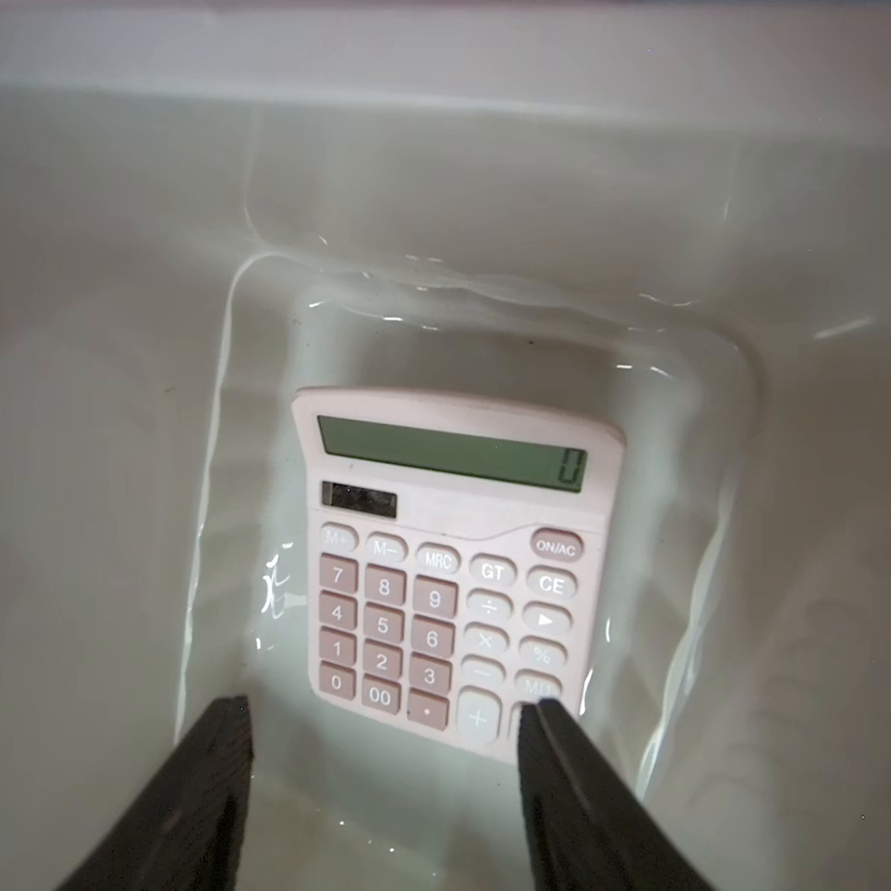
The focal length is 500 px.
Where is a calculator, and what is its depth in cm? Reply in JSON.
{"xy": [459, 493], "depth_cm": 18.1}
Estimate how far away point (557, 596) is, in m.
0.182
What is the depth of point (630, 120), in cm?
6.7
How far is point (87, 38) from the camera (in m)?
0.086
